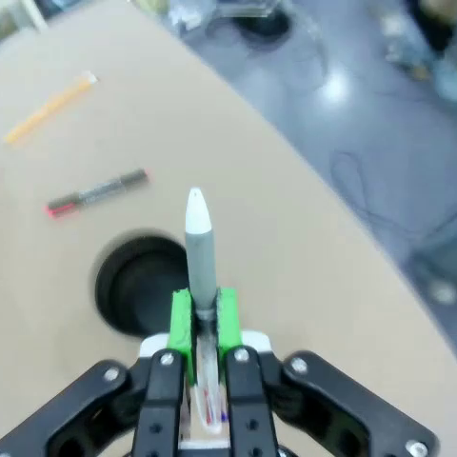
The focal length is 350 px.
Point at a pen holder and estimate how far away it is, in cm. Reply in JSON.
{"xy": [136, 283], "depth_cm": 28.2}
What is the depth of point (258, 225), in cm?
36.7
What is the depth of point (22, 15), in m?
1.513
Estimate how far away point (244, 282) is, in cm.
34.6
